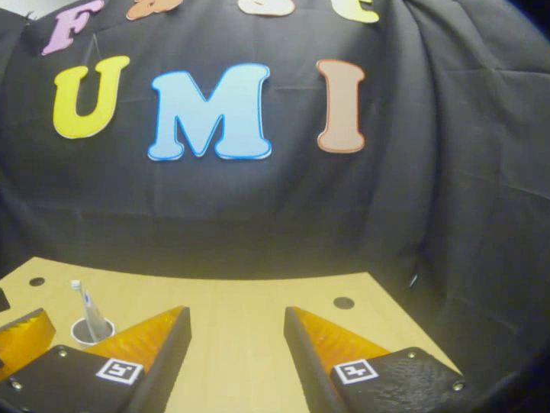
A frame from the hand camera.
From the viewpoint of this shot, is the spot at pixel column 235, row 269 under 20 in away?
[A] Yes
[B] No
[B] No

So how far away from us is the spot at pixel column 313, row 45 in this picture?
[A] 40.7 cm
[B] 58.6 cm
[B] 58.6 cm

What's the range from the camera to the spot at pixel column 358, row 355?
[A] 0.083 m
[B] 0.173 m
[A] 0.083 m

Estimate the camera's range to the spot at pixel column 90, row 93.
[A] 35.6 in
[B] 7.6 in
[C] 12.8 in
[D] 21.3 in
[D] 21.3 in

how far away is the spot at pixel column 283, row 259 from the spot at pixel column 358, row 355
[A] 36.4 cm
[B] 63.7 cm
[B] 63.7 cm

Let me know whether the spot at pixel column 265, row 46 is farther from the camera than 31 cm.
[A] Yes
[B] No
[A] Yes

